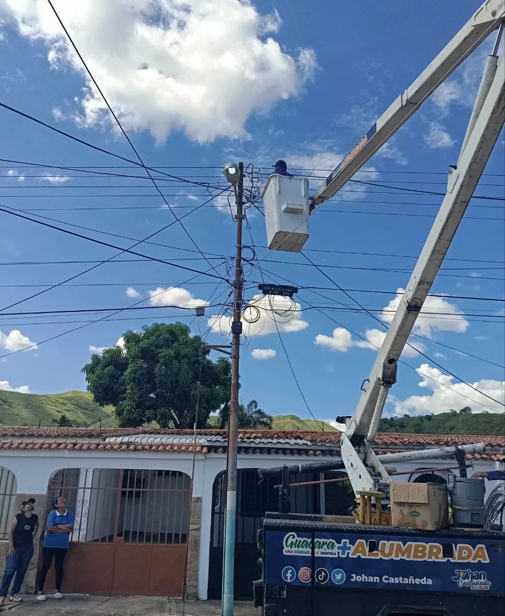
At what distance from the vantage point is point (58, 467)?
9898 millimetres

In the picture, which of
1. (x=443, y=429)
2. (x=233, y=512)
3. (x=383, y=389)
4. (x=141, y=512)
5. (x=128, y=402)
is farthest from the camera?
(x=443, y=429)

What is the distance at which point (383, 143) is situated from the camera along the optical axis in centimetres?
685

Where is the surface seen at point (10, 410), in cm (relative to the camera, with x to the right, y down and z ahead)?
(-2519, 1062, 5253)

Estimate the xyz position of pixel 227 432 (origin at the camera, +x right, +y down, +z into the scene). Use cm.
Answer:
(-64, 310, 1263)

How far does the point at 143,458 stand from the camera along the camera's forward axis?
9.88 meters

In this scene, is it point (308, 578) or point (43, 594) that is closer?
point (308, 578)

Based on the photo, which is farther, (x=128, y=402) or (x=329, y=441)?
(x=128, y=402)

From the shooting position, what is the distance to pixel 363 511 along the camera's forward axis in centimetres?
588

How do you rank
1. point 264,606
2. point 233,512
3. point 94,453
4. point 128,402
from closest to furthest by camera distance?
point 264,606, point 233,512, point 94,453, point 128,402

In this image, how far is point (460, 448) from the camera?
6.31 metres

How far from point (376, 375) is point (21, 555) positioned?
7.19m

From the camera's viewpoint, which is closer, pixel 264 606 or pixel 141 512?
pixel 264 606

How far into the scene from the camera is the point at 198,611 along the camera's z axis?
8594 millimetres

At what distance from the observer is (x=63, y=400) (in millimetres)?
62812

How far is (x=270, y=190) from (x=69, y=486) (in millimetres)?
7047

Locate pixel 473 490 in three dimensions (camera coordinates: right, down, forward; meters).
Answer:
(2.37, 1.96, 5.43)

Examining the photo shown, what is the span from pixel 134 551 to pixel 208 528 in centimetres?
148

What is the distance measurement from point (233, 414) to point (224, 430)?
4.70 m

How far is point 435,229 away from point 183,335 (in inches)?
804

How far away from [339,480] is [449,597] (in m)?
2.41

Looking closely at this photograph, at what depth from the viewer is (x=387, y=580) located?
4.93 m

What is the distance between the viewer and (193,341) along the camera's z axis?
25.1m
